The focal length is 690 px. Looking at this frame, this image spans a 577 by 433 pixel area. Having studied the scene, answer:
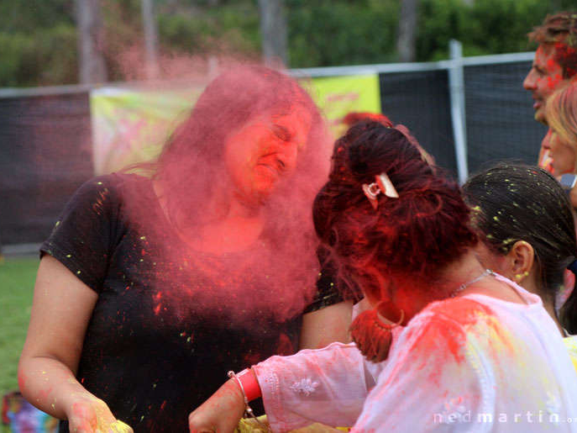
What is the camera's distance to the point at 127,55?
2.89m

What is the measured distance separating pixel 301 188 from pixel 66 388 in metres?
0.85

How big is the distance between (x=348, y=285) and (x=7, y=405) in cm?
195

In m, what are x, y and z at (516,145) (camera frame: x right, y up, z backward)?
(3.16, 0.98, -9.48)

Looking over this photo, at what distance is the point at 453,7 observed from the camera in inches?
827

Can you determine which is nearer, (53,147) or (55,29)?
(53,147)

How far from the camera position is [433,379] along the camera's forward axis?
1.18 m

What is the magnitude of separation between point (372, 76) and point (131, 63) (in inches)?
268

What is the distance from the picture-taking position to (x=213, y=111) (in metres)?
1.96

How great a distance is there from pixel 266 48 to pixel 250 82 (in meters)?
14.2

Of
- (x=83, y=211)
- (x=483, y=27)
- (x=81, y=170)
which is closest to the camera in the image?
(x=83, y=211)

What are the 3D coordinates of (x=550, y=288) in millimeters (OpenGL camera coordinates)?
(730, -201, -1909)

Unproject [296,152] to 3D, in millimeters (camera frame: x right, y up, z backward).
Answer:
(21, 181, -1950)

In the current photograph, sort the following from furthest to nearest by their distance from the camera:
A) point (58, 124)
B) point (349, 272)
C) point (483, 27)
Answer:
point (483, 27) > point (58, 124) > point (349, 272)

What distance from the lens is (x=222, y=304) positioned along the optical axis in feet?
6.07

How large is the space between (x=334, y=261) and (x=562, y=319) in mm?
724

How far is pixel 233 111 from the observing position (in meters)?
1.94

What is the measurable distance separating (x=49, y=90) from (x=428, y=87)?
550 cm

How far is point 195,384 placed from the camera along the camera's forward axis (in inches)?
71.1

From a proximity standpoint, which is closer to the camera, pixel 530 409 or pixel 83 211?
pixel 530 409

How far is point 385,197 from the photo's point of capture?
1268 mm

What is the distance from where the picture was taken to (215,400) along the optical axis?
1594mm

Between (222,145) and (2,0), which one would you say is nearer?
(222,145)
